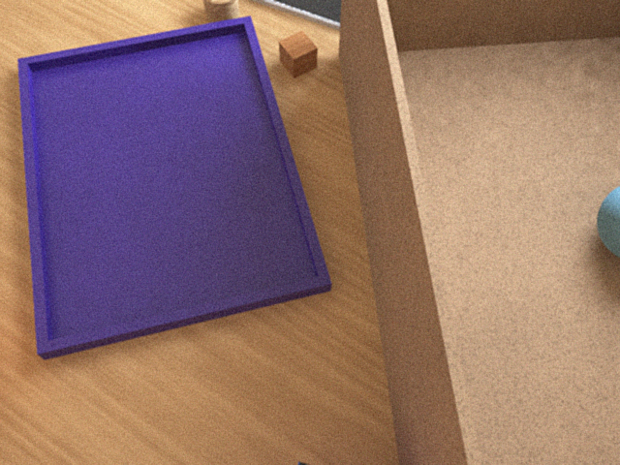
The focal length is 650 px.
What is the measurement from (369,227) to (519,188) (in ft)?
0.419

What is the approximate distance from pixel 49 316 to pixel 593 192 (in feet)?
1.317

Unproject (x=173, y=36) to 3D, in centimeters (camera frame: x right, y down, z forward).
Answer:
(-11.5, -16.6, 55.3)

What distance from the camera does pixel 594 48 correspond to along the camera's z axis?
56.1cm

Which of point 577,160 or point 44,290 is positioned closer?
point 44,290

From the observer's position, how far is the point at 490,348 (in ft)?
1.426

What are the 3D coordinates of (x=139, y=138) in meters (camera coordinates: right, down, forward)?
(-0.134, -0.074, 0.515)

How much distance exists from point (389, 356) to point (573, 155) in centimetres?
23.0

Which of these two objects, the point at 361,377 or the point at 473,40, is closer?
the point at 361,377

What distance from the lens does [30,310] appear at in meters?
0.449

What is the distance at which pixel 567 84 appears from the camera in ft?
1.780

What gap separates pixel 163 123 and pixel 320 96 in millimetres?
129

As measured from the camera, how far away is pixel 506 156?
0.508m

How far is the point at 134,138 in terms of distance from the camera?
515 mm

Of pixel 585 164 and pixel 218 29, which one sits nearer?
pixel 585 164

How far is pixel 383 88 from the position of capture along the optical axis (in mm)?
356

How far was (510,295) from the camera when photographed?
0.452 m

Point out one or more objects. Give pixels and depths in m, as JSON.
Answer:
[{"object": "block", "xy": [298, 54], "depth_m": 0.530}, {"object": "tray", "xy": [160, 187], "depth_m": 0.493}]
